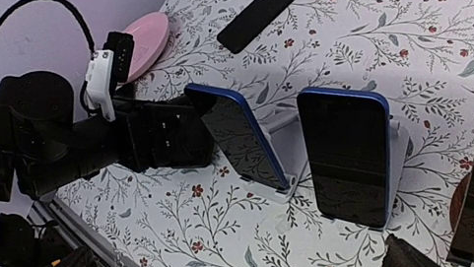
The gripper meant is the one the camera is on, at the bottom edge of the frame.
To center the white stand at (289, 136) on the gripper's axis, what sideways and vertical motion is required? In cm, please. Right 6.3 centimeters and down 13.1 centimeters
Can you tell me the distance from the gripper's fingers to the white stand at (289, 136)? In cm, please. About 31.7 centimeters
